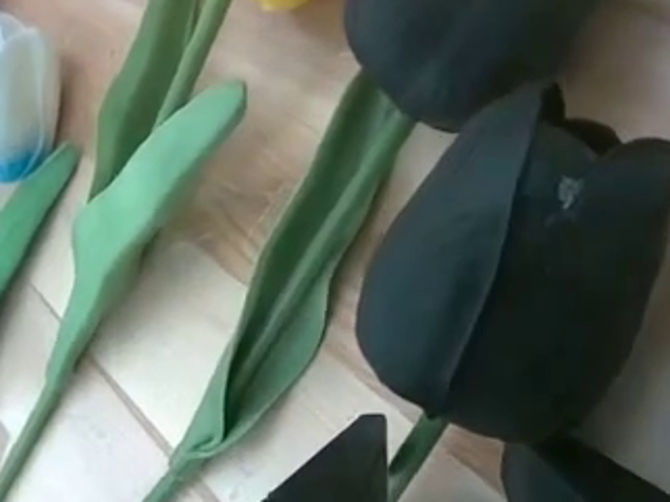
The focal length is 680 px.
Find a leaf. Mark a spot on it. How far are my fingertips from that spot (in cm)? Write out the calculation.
Where the fingertips would meet: at (450, 436), depth ≈ 10.9 cm
Leaf: at (140, 86), depth ≈ 15.9 cm
Ahead = object depth - fingertip depth = 15.9 - 10.9 = 5.0 cm
Right of the fingertips ≈ -6.8 cm
Down from the fingertips ≈ -7.4 cm
Distance = √(ahead² + right² + down²) = √(5.0² + (-6.8)² + (-7.4)²) = 11.2 cm
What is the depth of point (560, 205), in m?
0.072
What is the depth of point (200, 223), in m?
0.159
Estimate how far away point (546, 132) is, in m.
0.073
